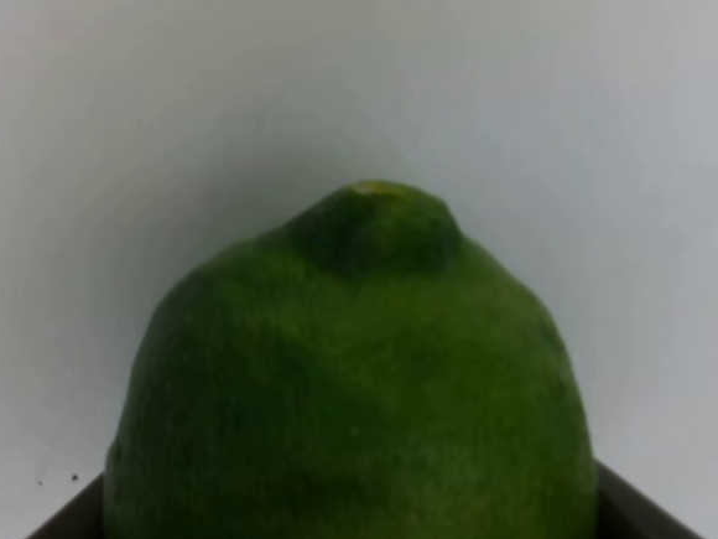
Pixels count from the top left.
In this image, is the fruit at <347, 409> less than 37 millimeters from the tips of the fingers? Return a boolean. False
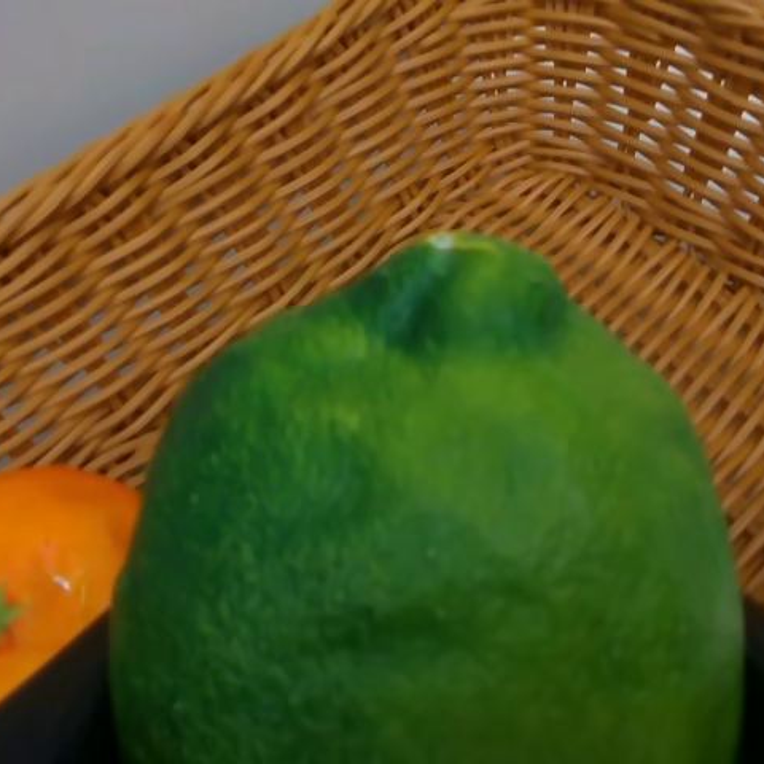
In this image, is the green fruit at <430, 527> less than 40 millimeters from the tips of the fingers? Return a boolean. False
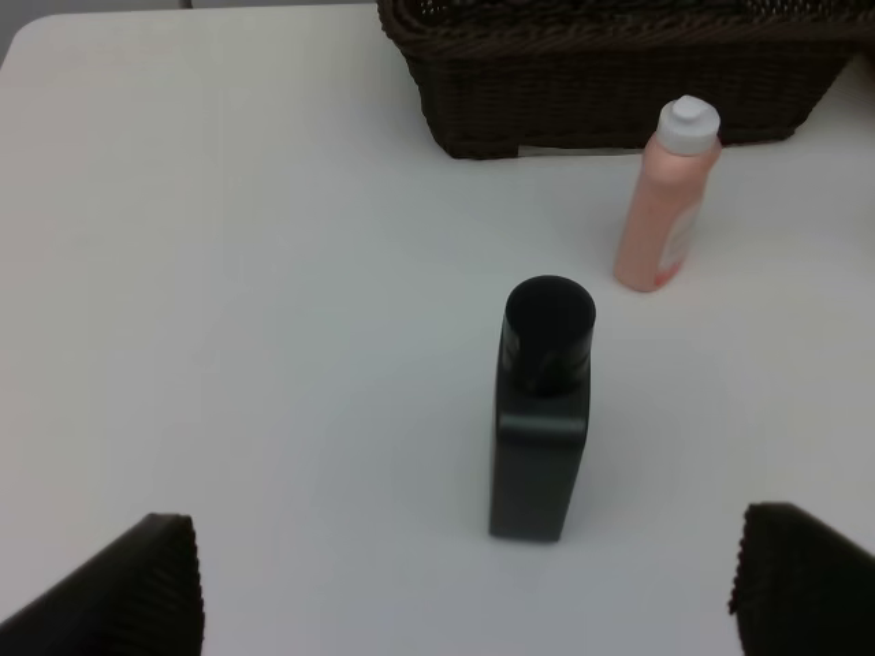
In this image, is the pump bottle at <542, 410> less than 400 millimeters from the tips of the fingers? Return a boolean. True
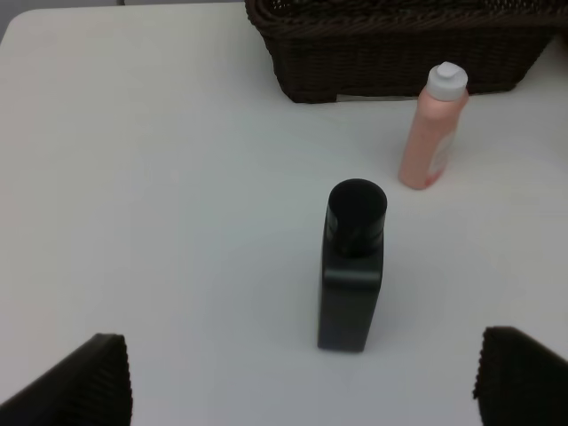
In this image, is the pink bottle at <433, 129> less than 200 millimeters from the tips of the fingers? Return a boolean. False
